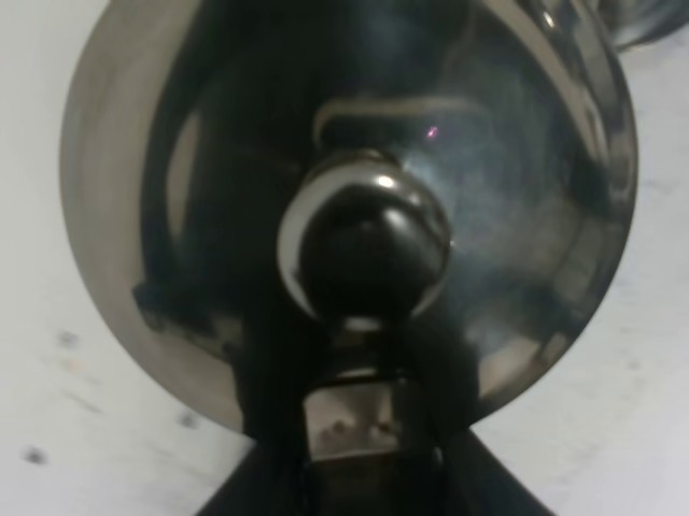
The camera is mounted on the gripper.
1. If you stretched a string from the point at column 658, row 209 straight to the point at column 59, row 431, how long would it be?
About 28.1 cm.
2. How far into the scene is the point at column 626, row 431, counting from the camera?
About 24.5 cm.
3. How far back from the lens is the point at column 149, row 472?
About 30.7 cm.
4. How far back from the lens is the point at column 79, row 484?
About 31.6 cm.
5. the point at column 658, row 209 vs the point at column 59, row 431, which is further away
The point at column 59, row 431.
6. How far off is the point at column 146, row 496 from whoever took this picture?
About 30.6 cm.
7. i need the depth for the point at column 19, row 344
About 32.4 cm.
